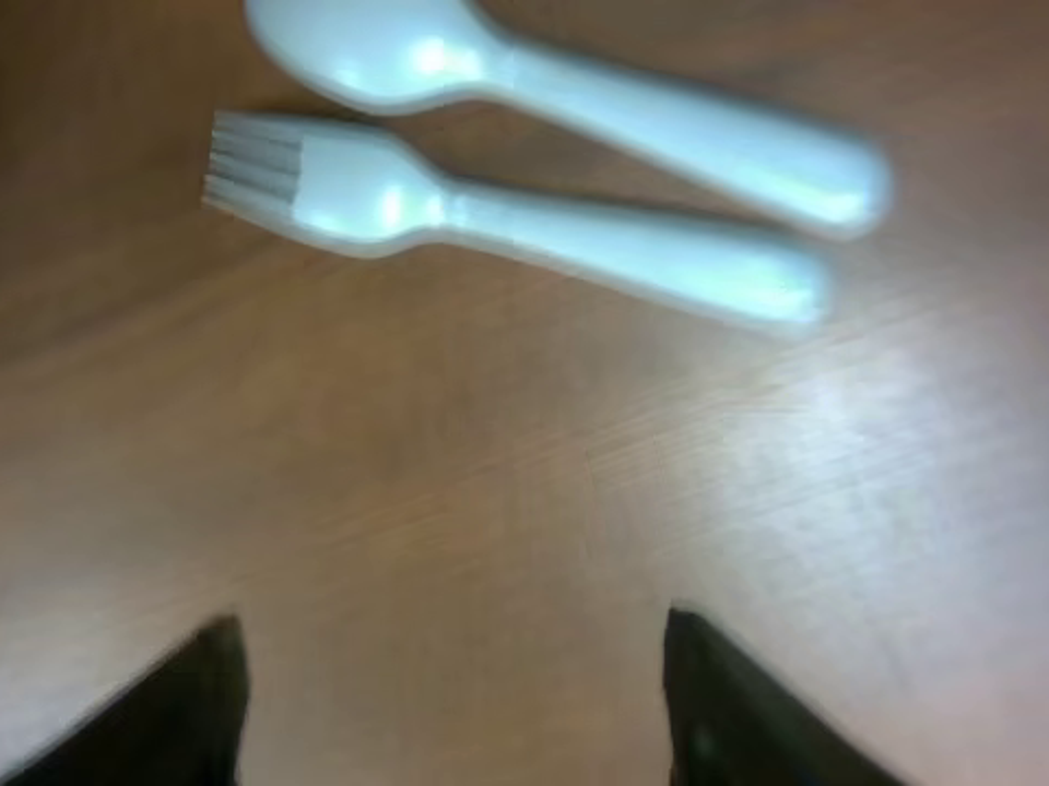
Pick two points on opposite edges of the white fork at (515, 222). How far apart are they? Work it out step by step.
True span ≈ 16.1 cm
Endpoints: (210, 161), (829, 285)
Span in pixels = √((829 − 210)² + (285 − 161)²) = 631 px
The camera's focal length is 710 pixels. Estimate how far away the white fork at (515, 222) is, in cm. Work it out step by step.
Depth = focal length × true span ÷ span in pixels = 710 × 16.1 ÷ 631 = 18.1 cm
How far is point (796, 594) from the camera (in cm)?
22.3
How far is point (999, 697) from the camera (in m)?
0.242
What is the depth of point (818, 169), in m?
0.174
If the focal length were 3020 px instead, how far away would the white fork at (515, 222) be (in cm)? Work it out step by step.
Depth = focal length × true span ÷ span in pixels = 3020 × 16.1 ÷ 631 = 77.1 cm
